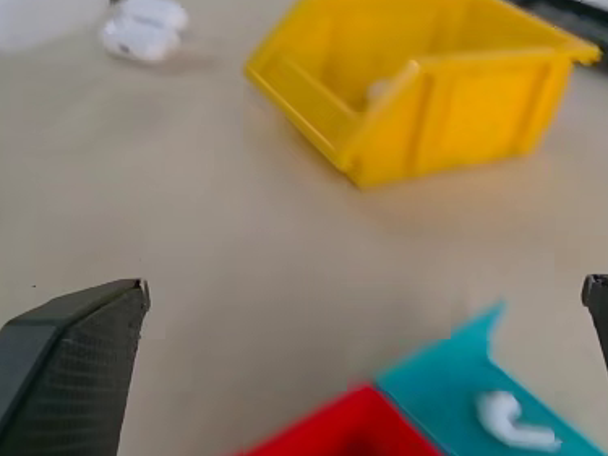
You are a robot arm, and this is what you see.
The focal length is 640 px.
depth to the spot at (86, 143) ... 37.2 centimeters.
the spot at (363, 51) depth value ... 44.1 centimeters.
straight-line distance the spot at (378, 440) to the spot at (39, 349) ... 15.3 centimeters.
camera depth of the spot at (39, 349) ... 7.2 centimeters.
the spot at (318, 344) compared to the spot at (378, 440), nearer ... The spot at (378, 440).
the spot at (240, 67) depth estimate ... 49.1 centimeters.
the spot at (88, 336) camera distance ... 8.1 centimeters.
